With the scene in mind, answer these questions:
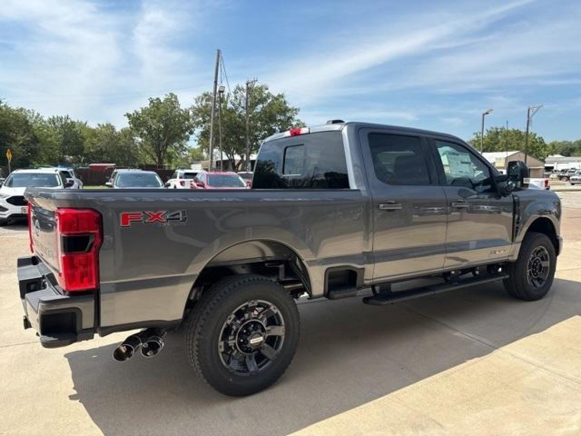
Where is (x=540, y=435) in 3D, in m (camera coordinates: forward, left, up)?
(2.82, -1.56, -1.36)

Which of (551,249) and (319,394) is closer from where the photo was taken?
(319,394)

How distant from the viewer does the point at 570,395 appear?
130 inches

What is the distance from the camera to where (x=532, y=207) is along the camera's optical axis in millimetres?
5367

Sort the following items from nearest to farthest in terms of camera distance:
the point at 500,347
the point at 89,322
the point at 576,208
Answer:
the point at 89,322
the point at 500,347
the point at 576,208

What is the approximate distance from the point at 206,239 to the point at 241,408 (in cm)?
121

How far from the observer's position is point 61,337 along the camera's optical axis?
8.57 feet

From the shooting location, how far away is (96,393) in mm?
3338

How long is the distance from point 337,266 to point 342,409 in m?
1.07

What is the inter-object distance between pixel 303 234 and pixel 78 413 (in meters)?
1.97

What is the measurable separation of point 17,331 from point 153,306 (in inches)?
102

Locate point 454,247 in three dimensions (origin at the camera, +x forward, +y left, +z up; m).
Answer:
(4.53, -1.66, -0.29)

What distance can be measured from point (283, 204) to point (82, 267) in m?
1.39

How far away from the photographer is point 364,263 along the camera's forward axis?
3.79 m

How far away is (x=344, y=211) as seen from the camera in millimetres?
3602

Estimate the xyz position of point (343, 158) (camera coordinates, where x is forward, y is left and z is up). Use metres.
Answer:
(4.01, -0.47, 0.53)

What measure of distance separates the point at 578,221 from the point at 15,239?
54.2 ft

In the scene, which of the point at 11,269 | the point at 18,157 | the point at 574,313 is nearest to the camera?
the point at 574,313

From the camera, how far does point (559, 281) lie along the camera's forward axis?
6695 millimetres

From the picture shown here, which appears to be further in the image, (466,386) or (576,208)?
(576,208)

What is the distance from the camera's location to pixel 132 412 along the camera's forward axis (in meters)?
3.07

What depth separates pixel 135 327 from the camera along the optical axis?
2.85 m

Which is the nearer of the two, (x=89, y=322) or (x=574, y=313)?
(x=89, y=322)
